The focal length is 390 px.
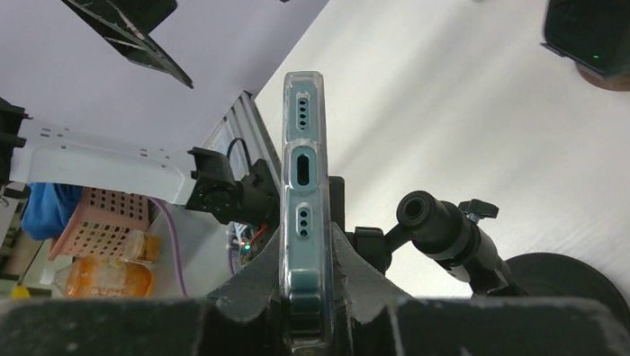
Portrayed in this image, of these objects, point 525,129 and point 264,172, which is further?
point 264,172

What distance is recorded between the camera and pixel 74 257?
0.891 metres

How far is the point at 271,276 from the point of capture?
0.298 ft

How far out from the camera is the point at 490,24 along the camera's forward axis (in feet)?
1.434

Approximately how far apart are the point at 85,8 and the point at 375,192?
0.345 metres

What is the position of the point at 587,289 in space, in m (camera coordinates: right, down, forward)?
(0.202, 0.082, 0.285)

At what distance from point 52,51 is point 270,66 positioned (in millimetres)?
387

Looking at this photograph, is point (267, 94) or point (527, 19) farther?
point (267, 94)

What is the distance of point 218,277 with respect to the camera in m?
0.671

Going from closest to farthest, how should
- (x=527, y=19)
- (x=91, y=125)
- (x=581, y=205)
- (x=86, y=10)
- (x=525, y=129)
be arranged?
(x=86, y=10)
(x=581, y=205)
(x=525, y=129)
(x=527, y=19)
(x=91, y=125)

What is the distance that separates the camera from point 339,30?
25.37 inches

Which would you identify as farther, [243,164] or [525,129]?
[243,164]

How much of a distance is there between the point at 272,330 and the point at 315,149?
53 millimetres

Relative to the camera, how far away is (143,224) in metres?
0.948

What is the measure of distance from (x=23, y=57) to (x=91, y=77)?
101 millimetres

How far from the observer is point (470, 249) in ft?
0.586

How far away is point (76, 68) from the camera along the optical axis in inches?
27.11

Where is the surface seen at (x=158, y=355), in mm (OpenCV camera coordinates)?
(-13, 15, 31)

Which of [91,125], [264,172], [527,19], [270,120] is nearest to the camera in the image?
[527,19]

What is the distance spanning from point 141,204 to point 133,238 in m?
0.124

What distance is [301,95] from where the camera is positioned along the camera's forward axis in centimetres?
11.3

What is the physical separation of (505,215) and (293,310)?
32.9 centimetres

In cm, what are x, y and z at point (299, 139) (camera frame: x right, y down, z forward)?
(-0.4, -1.0, 10.6)
